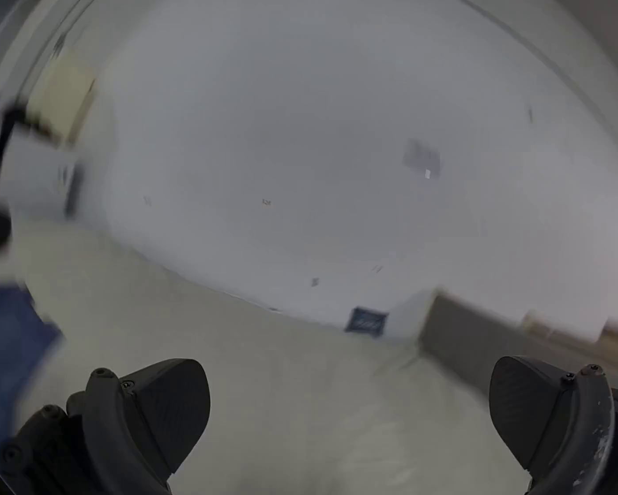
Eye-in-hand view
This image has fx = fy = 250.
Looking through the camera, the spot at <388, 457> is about 36 cm away.
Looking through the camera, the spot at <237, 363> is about 62 cm away.
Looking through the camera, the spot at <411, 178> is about 117 cm away.
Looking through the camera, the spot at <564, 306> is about 119 cm away.
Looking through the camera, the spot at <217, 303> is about 100 cm away.
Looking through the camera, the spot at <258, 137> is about 117 cm away.
